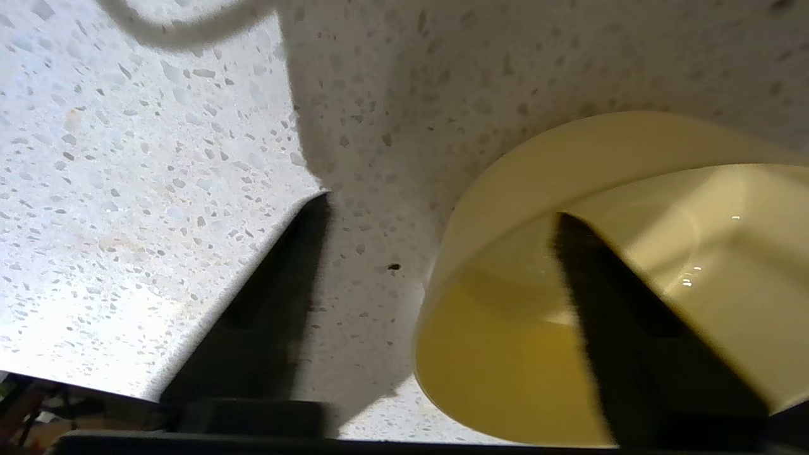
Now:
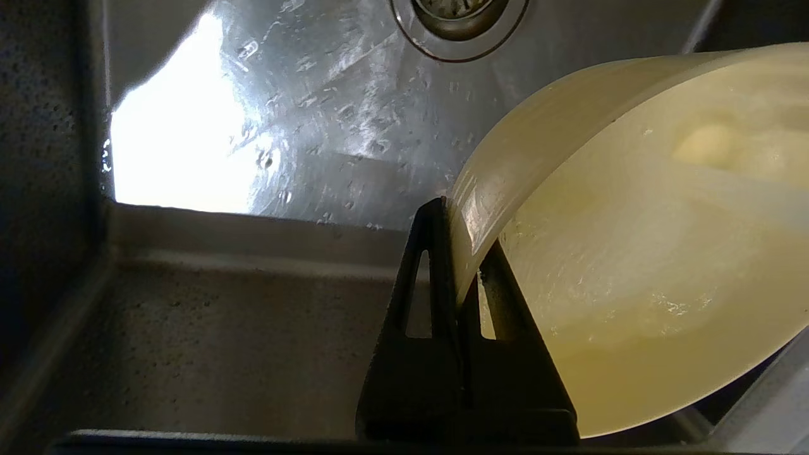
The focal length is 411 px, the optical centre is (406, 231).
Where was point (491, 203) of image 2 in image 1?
moved
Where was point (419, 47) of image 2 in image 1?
out of view
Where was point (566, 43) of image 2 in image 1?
out of view
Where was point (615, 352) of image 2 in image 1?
out of view
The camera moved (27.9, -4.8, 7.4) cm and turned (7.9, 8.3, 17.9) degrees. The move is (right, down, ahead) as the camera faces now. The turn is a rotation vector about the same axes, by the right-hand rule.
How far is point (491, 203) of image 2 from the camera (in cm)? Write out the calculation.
In image 1: it moved, so can't triangulate
Depth ≈ 10.0 cm
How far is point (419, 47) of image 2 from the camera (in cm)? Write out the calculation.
In image 1: out of view, so can't triangulate
Depth ≈ 33.3 cm
